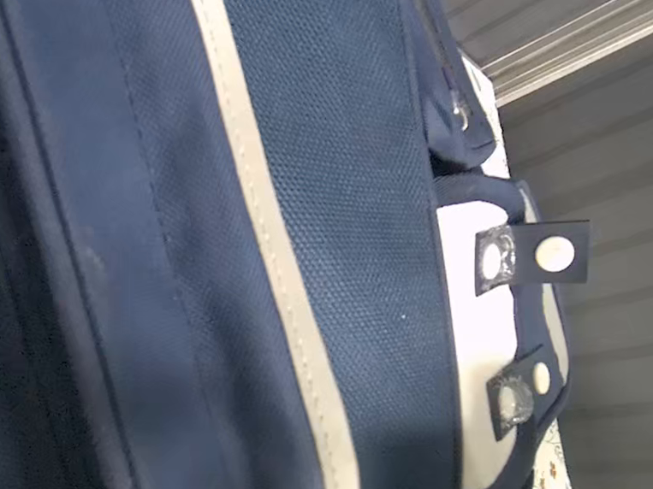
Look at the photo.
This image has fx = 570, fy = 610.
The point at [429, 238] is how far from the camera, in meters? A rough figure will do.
0.21

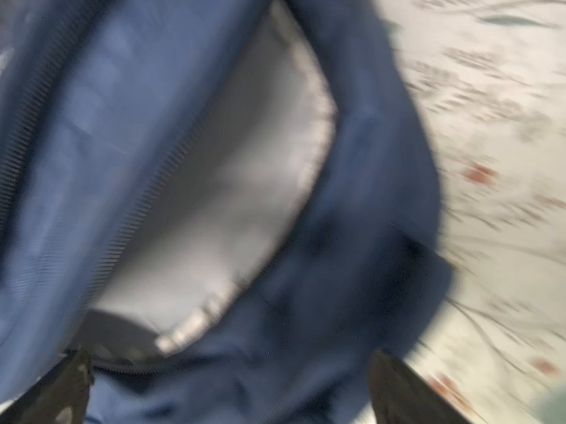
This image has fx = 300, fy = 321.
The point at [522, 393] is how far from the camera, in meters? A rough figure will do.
0.18

